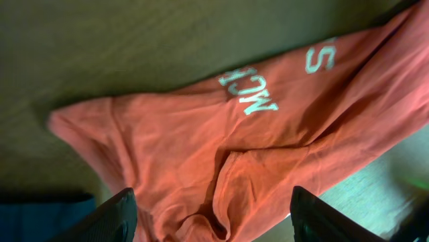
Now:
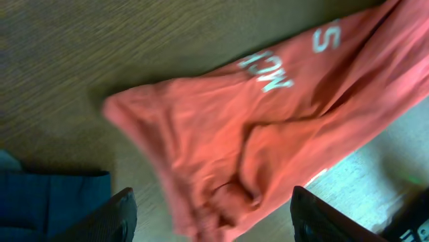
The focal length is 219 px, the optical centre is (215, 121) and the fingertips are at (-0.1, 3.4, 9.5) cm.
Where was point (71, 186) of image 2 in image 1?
[46, 214]
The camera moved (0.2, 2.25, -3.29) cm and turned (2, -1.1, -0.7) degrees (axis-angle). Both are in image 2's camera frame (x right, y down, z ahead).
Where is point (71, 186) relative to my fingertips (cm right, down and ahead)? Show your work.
In image 1: (46, 214)
Lens distortion: small
With the camera's turn undone = (46, 214) rotated by (-2, 1.1, 0.7) degrees = (49, 220)
Disparity in y = 220 - 186 = 34 px
Pixels from centre = 220 - 121 = 99 px
Depth = (focal length * move down - pixels from centre * move ahead) / disparity = (219 * 2.25 - 99 * (-3.29)) / 34 = (492.75 - (-325.71)) / 34 = 818.46 / 34 = 24.1 cm
Right of the camera: about -16.0 cm
Down from the camera: about 7.3 cm
From the fingertips = (right, down, depth) - fingertips = (-16.0, 7.3, 24.1) - (-0.1, 3.4, 9.5) = (-15.9, 3.9, 14.6) cm
Between the fingers? no
